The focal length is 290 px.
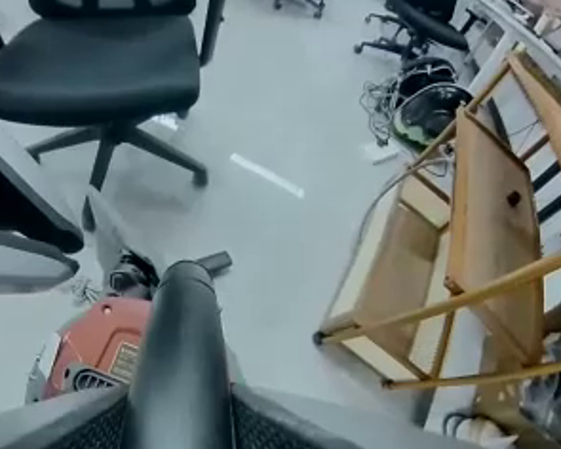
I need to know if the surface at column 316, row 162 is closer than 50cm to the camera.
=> no
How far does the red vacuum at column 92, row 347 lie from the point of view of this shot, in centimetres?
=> about 23.7cm
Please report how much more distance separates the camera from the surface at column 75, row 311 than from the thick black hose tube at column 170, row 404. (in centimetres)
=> about 51.4cm
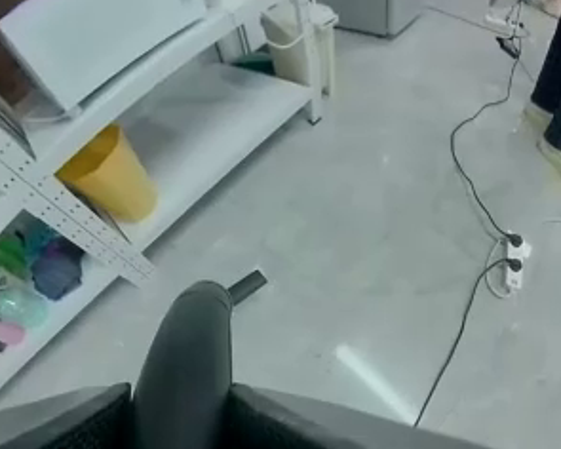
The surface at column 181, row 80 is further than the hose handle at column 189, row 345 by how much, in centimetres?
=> about 124.0cm
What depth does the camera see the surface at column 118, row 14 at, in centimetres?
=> about 49.2cm
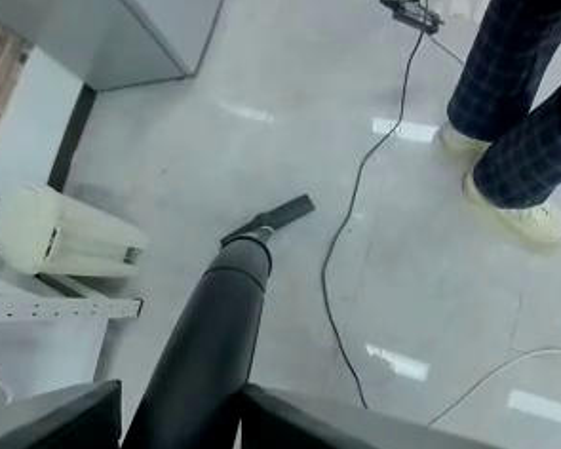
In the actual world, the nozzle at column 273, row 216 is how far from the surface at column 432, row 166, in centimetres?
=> about 43.7cm
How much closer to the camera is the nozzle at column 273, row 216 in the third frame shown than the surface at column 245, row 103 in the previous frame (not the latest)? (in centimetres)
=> 37.7cm
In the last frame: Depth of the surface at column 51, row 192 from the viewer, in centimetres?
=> about 52.0cm
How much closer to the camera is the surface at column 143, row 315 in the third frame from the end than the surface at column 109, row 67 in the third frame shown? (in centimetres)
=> 63.3cm
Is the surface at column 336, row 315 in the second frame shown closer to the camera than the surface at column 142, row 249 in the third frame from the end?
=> no
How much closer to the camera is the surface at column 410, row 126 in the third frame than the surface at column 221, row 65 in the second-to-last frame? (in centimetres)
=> 55.8cm
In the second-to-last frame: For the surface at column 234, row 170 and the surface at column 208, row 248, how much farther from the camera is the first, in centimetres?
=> about 18.0cm
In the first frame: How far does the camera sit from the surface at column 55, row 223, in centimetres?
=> about 11.4cm
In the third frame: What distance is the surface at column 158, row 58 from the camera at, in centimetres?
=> about 85.6cm
